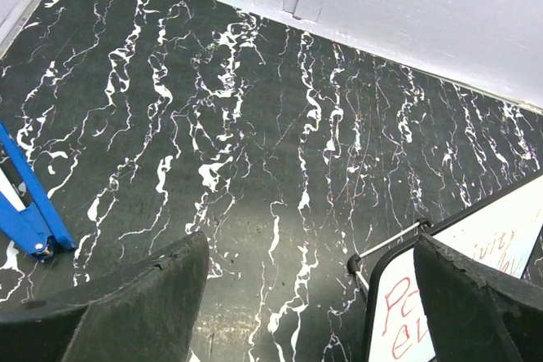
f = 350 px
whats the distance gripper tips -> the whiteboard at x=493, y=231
25.7 cm.
